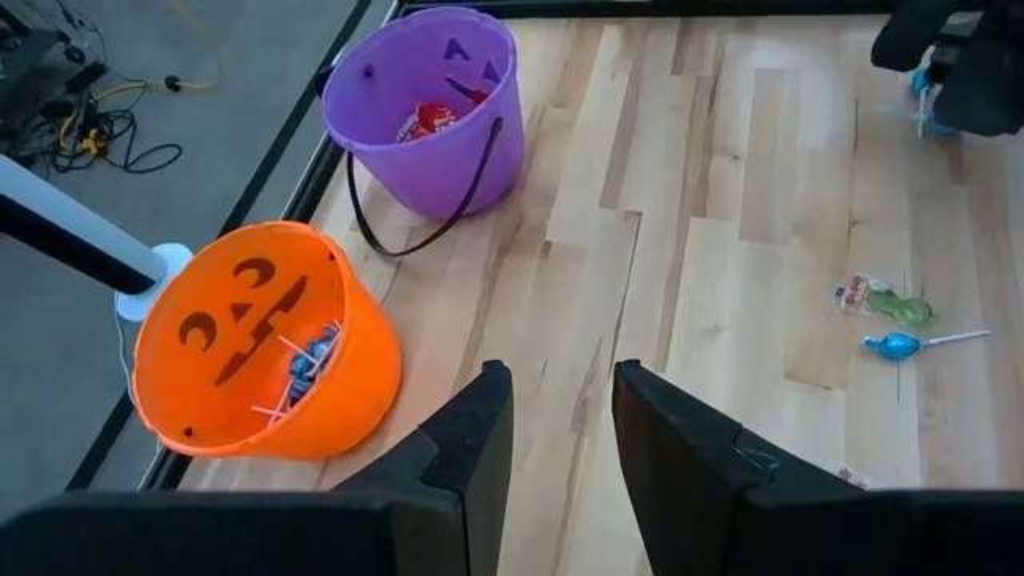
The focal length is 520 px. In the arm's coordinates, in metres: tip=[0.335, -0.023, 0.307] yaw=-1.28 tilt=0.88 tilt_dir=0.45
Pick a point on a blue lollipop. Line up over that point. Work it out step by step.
Blue lollipop: at (898, 346)
Spot straight below the gripper: (610, 526)
Error right in the picture: about 0.223 m
Error up in the picture: about 0.117 m
Picture right, in the arm's axes = (cos(yaw), sin(yaw)) = (cos(-1.28), sin(-1.28)) = (0.287, -0.958)
Picture up, in the arm's axes = (-sin(yaw), cos(yaw)) = (0.958, 0.287)
Move = error right * picture right + error up * picture up = 0.223 * (0.287, -0.958) + 0.117 * (0.958, 0.287) = (0.176, -0.180) m
Goal = tip + move = (0.335, -0.023) + (0.176, -0.180) = (0.511, -0.203) m
Distance to move = sqrt(0.176^2 + (-0.180)^2) = 0.252 m
Lined up to begin with (within 0.02 m)? 0.252 >= 0.02, so no
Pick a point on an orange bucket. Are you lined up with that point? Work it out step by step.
Orange bucket: at (268, 285)
Spot straight below the gripper: (610, 526)
Error right in the picture: about -0.282 m
Error up in the picture: about 0.193 m
Picture right, in the arm's axes = (cos(yaw), sin(yaw)) = (cos(-1.28), sin(-1.28)) = (0.287, -0.958)
Picture up, in the arm's axes = (-sin(yaw), cos(yaw)) = (0.958, 0.287)
Move = error right * picture right + error up * picture up = -0.282 * (0.287, -0.958) + 0.193 * (0.958, 0.287) = (0.104, 0.326) m
Goal = tip + move = (0.335, -0.023) + (0.104, 0.326) = (0.439, 0.303) m
Distance to move = sqrt(0.104^2 + 0.326^2) = 0.342 m
Lined up (within 0.02 m)? 0.342 >= 0.02, so no
